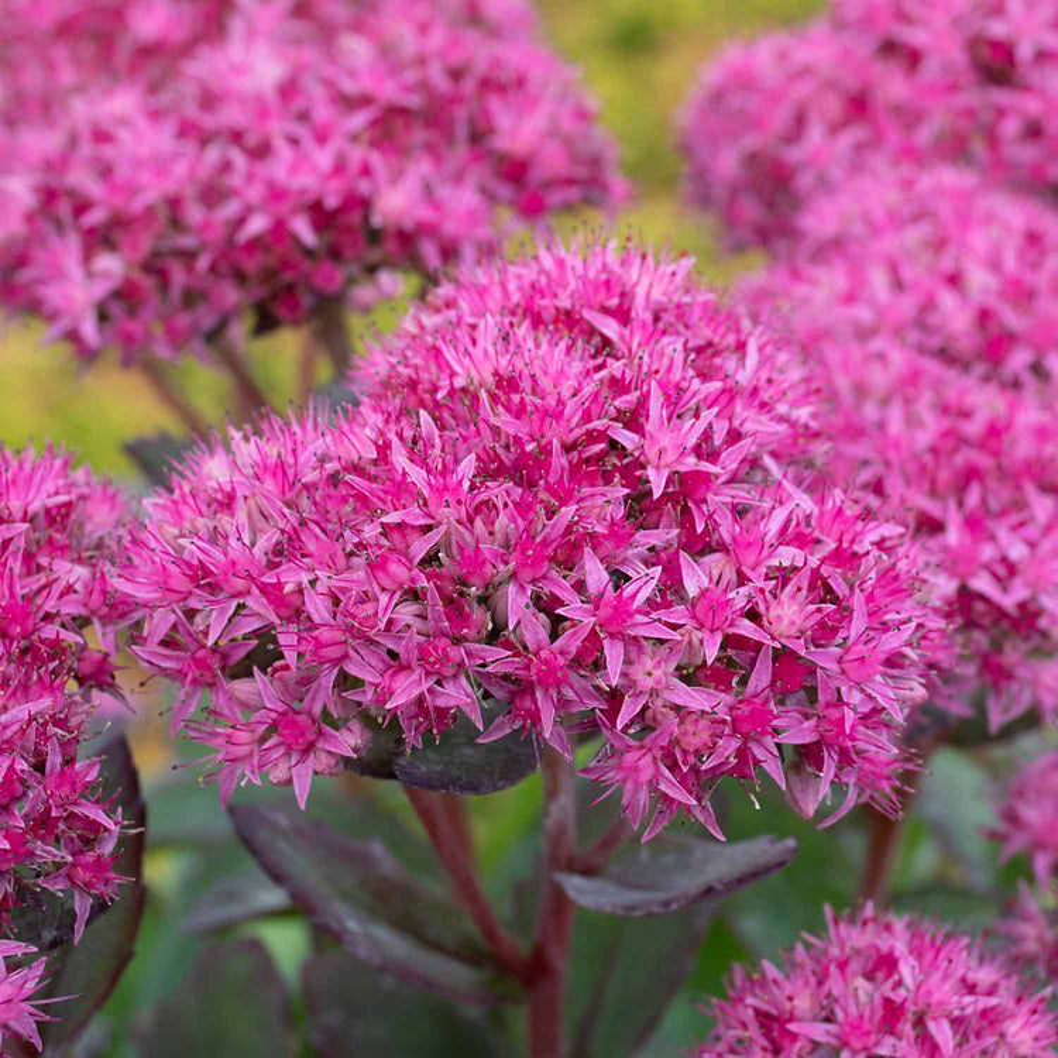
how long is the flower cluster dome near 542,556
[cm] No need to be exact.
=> About 7 cm
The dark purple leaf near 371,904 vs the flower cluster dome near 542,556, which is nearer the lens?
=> The flower cluster dome
